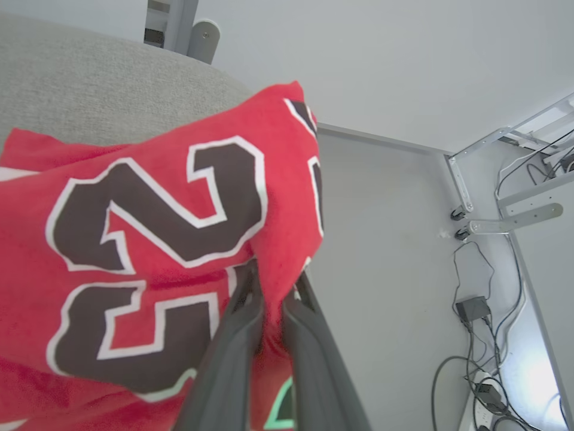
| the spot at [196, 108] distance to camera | 297 mm |
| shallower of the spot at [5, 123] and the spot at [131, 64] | The spot at [5, 123] |
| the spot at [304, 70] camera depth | 633 mm |
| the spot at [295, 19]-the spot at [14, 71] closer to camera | The spot at [14, 71] |
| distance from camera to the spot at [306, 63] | 616 mm |
